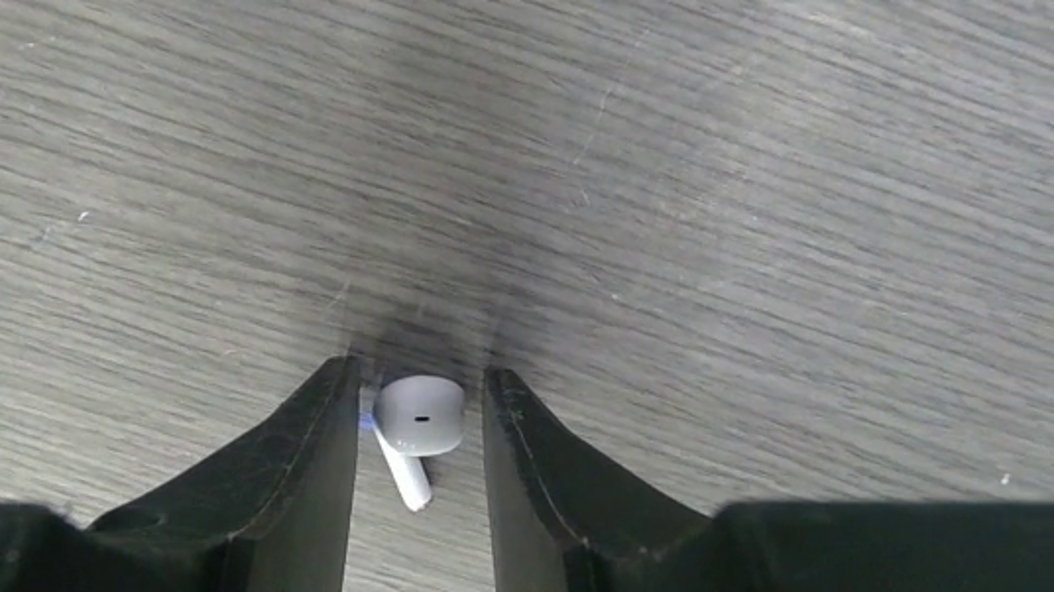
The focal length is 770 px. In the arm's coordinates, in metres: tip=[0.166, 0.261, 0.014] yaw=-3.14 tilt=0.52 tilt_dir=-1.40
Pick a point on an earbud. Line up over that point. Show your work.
Earbud: pixel (413, 415)
Spot straight below the gripper: (417, 386)
Offset right in the picture ≈ 0.000 m
Offset up in the picture ≈ -0.003 m
Picture right, in the arm's axes = (cos(yaw), sin(yaw)) = (cos(-3.14), sin(-3.14)) = (-1.000, -0.002)
Picture up, in the arm's axes = (-sin(yaw), cos(yaw)) = (0.002, -1.000)
Move = offset right * picture right + offset up * picture up = 0.000 * (-1.000, -0.002) + (-0.003) * (0.002, -1.000) = (0.000, 0.003) m
Target = tip + move = (0.166, 0.261) + (0.000, 0.003) = (0.166, 0.264) m
Length of the move = sqrt(0.000^2 + 0.003^2) = 0.003 m
Lined up before the move (within 0.02 m)? 0.003 < 0.02, so yes
